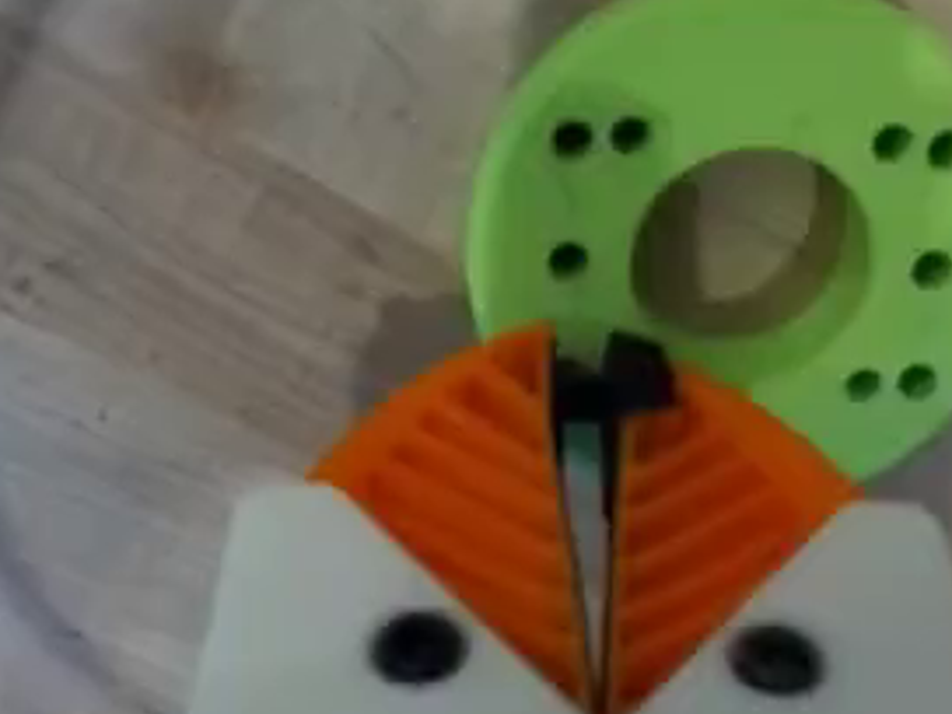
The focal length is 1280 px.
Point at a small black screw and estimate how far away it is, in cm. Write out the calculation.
Pixel: (421, 645)
Endpoints: (372, 647), (467, 647)
Size in the image = 467 - 372 = 95 px
True size ≈ 1.0 cm
Depth = focal length · true size / size in the image = 1280 · 1.0 / 95 = 13.5 cm
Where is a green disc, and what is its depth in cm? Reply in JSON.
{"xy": [740, 57], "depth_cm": 18.8}
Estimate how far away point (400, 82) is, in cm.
20.5
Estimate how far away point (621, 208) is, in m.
0.195
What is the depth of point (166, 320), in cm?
21.7
